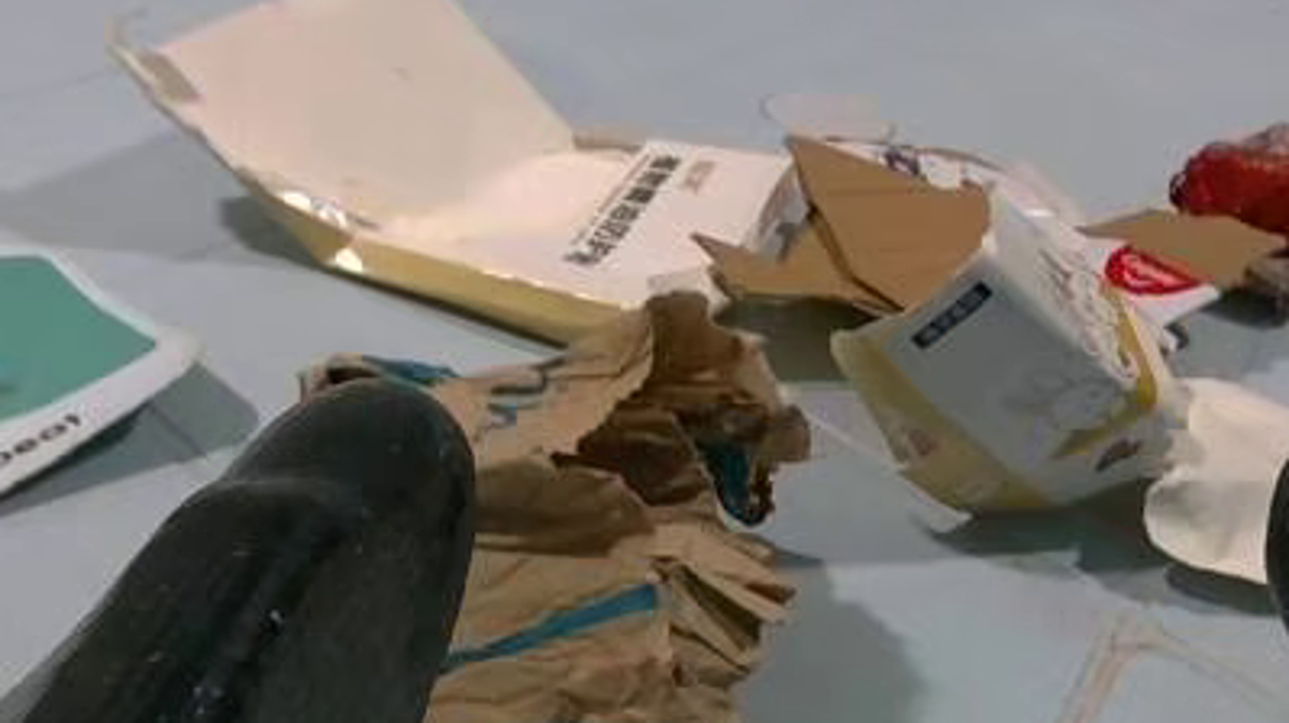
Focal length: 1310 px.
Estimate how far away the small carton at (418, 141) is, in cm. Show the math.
True size ~ 14.2 cm
Endpoints: (202, 30), (711, 291)
Apparent size = sqrt((711 - 202)**2 + (291 - 30)**2) = 572 px
Distance from the camera = focal length * true size / apparent size = 1310 * 14.2 / 572 = 32.5 cm
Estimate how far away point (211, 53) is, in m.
0.316
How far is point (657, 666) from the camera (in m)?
0.141
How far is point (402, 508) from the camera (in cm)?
8.3
